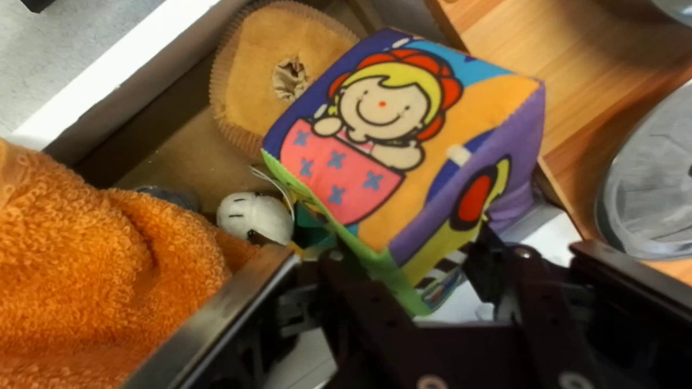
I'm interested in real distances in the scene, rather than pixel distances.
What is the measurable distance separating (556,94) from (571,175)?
0.033m

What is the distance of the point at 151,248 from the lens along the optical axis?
188mm

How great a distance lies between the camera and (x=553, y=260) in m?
0.166

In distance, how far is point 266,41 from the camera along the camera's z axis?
0.176 m

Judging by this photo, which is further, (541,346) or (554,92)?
(554,92)

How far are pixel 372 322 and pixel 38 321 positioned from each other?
160 mm

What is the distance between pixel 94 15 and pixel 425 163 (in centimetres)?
77.9

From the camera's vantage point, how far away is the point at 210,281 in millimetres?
176

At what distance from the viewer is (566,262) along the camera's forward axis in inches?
6.56

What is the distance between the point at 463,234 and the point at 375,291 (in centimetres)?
3.8

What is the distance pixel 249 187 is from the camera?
9.53 inches

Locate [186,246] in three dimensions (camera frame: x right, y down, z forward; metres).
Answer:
(-0.072, 0.023, 0.181)

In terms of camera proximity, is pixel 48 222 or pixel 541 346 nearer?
pixel 541 346

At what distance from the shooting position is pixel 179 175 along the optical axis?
0.236 metres

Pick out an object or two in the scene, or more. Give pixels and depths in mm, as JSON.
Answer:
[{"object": "sink", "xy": [119, 68], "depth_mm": 152}, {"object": "cube toy", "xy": [388, 141], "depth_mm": 117}, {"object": "orange towel", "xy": [97, 269], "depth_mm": 170}, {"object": "round lid", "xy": [654, 178], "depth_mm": 147}]

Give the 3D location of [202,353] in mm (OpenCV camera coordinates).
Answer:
(-29, 33, 82)

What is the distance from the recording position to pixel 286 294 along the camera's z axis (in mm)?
106

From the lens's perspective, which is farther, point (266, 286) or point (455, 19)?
point (455, 19)
